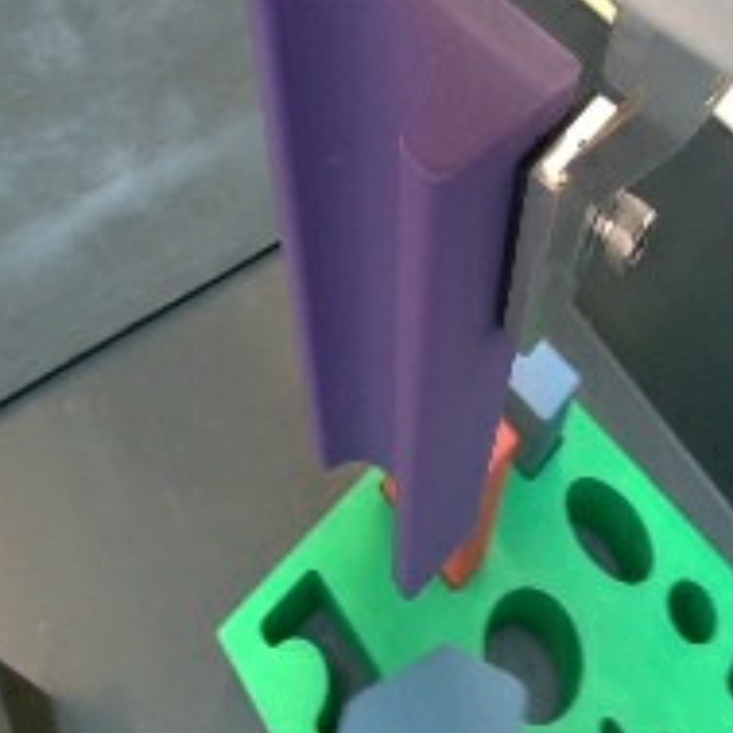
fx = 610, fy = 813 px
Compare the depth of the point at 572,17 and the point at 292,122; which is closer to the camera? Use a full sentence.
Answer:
Measured from the camera, the closer of the point at 572,17 and the point at 292,122 is the point at 292,122.
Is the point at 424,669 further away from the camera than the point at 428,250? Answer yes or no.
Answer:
Yes.
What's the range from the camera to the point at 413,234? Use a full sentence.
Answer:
The picture puts the point at 413,234 at a depth of 10.8 cm.
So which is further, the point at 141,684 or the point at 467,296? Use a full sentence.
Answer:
In terms of distance to the camera, between the point at 141,684 and the point at 467,296 the larger belongs to the point at 141,684.
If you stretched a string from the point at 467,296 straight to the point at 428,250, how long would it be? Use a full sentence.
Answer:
The point at 467,296 and the point at 428,250 sit about 2.0 cm from each other.
